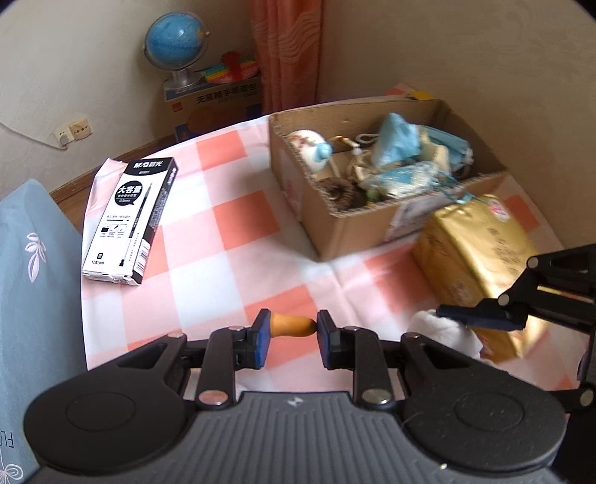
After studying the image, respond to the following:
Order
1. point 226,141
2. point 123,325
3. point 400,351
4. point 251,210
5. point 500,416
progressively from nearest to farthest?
point 500,416
point 400,351
point 123,325
point 251,210
point 226,141

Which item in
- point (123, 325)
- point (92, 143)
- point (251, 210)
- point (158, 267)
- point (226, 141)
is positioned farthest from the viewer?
point (92, 143)

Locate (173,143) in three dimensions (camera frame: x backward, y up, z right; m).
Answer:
(-1.081, 0.471, -0.535)

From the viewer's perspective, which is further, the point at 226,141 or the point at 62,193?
the point at 62,193

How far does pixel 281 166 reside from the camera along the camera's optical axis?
25.1 centimetres

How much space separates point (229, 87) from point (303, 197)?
779 millimetres

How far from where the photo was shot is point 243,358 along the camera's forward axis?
0.327 ft

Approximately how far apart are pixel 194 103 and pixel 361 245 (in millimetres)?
830

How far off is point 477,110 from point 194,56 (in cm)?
83.8

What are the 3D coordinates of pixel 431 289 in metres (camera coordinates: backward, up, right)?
(-0.227, -0.036, 0.122)

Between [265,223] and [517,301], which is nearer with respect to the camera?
[517,301]

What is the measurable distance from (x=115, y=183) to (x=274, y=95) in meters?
0.622

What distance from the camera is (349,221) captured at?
187 millimetres

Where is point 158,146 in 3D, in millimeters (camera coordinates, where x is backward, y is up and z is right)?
(-1059, 459, -603)

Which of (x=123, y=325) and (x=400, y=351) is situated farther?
(x=123, y=325)

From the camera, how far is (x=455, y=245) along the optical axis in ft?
0.603

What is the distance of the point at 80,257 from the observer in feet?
2.055

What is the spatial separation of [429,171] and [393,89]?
13.18 inches

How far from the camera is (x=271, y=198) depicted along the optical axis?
27.8 centimetres

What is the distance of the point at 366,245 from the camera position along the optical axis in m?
0.234

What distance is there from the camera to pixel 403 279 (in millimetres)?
233

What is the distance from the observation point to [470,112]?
1.140 ft

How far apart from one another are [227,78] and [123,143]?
1.836ft
